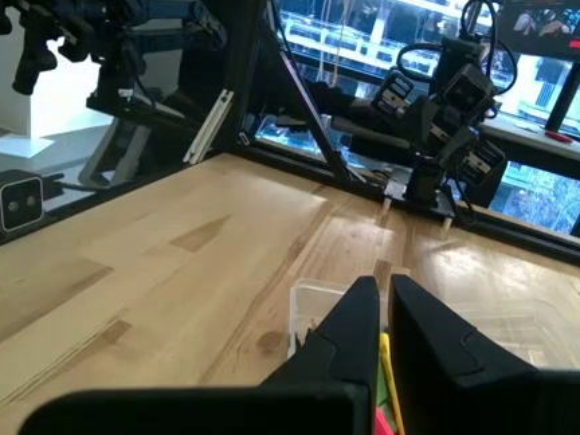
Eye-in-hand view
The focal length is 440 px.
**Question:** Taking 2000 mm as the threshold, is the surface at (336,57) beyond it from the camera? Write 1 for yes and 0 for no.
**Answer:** 1

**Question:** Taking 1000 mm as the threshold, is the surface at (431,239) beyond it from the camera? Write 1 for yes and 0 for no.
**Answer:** 0

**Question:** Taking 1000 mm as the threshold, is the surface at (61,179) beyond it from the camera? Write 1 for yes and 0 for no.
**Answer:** 0

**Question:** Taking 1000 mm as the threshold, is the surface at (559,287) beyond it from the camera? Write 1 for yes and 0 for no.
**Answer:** 0

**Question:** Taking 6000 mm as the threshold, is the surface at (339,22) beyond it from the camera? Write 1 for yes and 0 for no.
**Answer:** 0

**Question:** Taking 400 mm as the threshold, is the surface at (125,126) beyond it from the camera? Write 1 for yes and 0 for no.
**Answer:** 1

